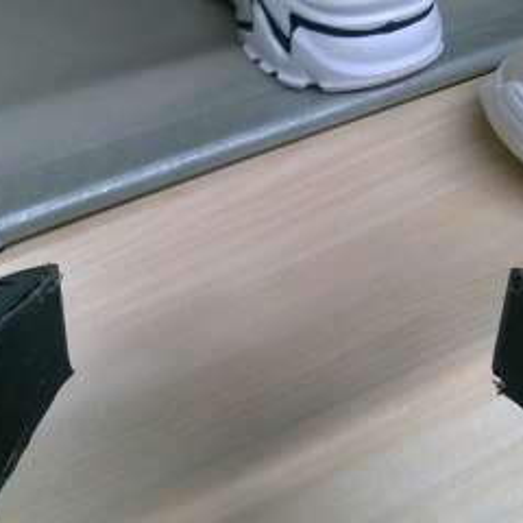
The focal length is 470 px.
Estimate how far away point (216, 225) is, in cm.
17.8
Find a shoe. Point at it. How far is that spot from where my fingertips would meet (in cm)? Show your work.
Where the fingertips would meet: at (277, 293), depth ≈ 11.4 cm
Shoe: at (332, 44), depth ≈ 18.8 cm
Forward = object depth - fingertip depth = 18.8 - 11.4 = 7.4 cm
Right of the fingertips ≈ 2.8 cm
Down from the fingertips ≈ -9.4 cm
Distance = √(forward² + right² + down²) = √(7.4² + 2.8² + (-9.4)²) = 12.3 cm
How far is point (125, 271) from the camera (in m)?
0.168
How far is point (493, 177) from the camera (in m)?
0.189
